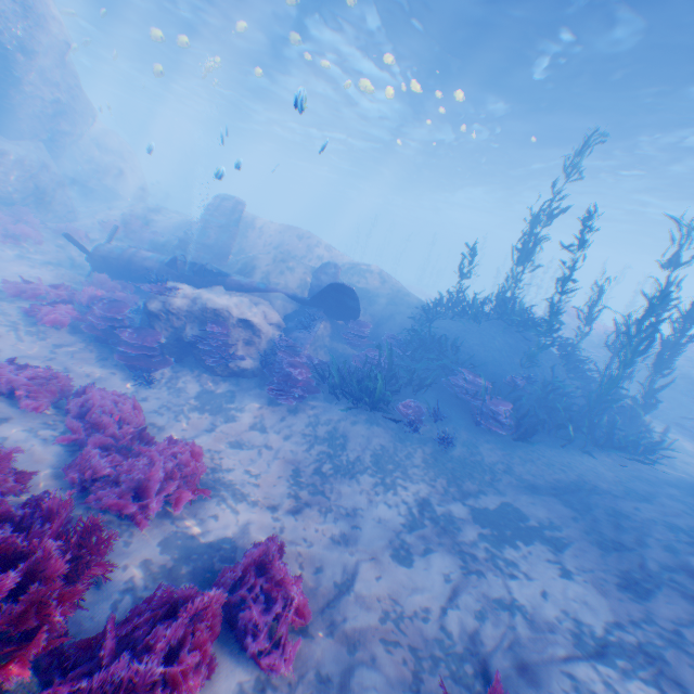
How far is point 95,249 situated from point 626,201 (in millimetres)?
37271

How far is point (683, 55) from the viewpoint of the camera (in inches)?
485

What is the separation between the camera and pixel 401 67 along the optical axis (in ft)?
60.8

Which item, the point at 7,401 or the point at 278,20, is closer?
the point at 7,401

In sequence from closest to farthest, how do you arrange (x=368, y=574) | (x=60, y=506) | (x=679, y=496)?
(x=60, y=506) < (x=368, y=574) < (x=679, y=496)

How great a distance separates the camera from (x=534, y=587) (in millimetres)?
5195

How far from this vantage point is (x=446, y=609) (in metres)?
4.81

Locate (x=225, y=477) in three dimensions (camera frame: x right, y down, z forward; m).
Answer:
(-2.45, 2.62, 6.96)

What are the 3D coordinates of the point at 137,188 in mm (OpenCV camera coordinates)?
(-16506, -12497, 27297)

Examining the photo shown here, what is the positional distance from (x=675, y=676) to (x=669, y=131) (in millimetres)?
23094

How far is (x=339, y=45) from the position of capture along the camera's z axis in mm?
18109

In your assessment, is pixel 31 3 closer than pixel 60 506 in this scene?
No

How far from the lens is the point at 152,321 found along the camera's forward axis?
10461mm

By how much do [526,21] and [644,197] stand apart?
70.9 ft

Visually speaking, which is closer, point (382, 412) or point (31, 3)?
point (382, 412)

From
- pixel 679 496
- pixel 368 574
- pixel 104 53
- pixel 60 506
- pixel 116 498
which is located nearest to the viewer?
pixel 60 506

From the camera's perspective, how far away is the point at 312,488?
7.46 m

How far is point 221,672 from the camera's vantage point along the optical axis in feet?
11.4

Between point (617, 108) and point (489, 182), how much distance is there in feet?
63.7

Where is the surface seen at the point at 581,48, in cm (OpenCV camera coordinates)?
(905, -1152, 1338)

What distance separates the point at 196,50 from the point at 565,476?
3244 cm

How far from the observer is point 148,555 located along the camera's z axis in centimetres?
448

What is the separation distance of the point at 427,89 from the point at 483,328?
631 inches
